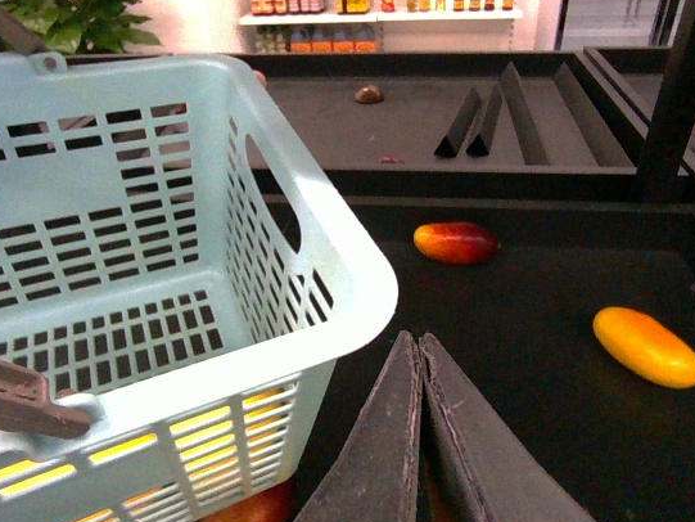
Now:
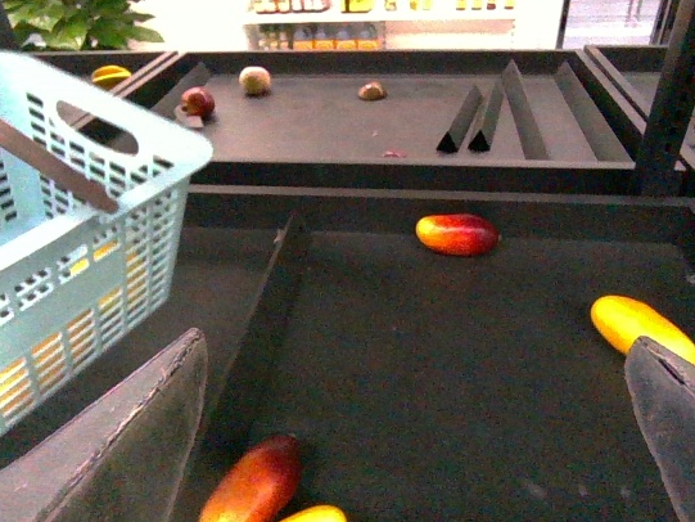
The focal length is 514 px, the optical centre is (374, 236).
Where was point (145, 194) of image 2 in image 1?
moved
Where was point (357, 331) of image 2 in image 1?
hidden
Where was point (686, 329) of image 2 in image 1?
[691, 342]
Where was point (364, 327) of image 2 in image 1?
hidden
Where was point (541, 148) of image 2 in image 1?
[540, 152]
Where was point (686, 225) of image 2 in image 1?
[690, 233]
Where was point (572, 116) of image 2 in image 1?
[572, 119]
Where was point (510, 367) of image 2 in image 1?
[510, 381]
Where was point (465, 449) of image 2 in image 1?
hidden
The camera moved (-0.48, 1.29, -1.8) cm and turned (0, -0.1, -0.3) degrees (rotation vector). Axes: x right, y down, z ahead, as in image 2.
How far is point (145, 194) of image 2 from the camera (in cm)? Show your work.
Match in image 1: it moved, so can't triangulate
Depth by eye ≈ 39.7 cm
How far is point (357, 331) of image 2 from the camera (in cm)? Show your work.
Match in image 1: hidden, so can't triangulate
Depth by eye ≈ 66.7 cm
